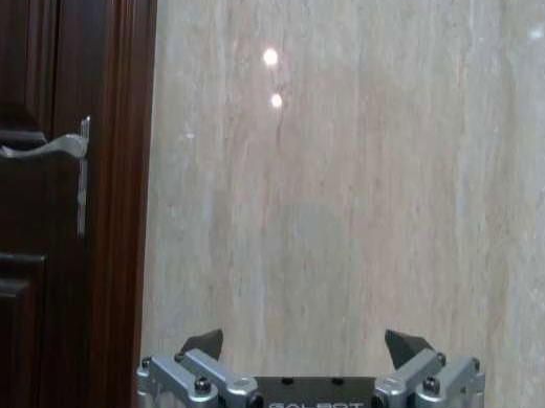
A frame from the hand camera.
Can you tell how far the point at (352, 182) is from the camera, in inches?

15.4 inches from the camera.

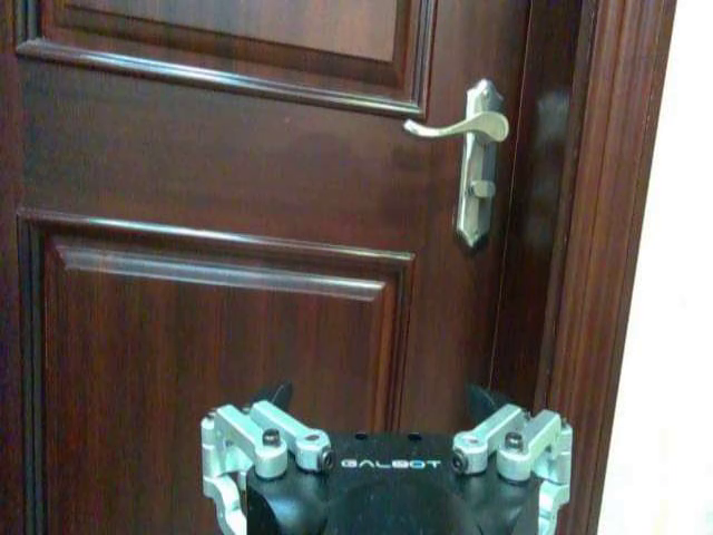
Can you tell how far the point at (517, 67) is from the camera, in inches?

16.7 inches from the camera.

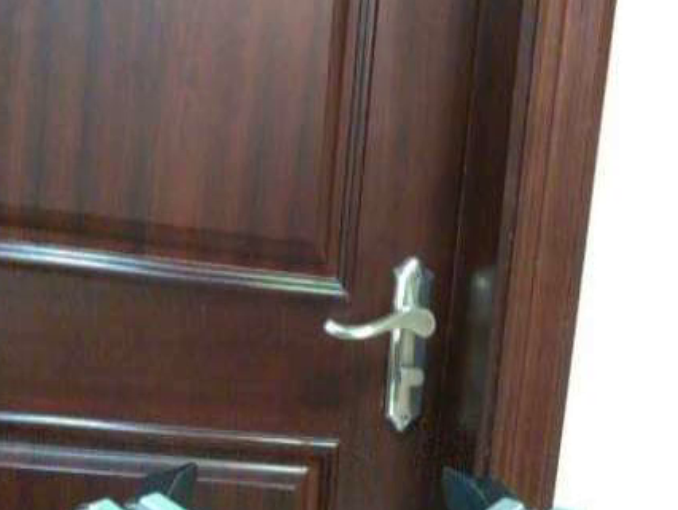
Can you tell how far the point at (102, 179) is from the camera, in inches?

20.7 inches from the camera.

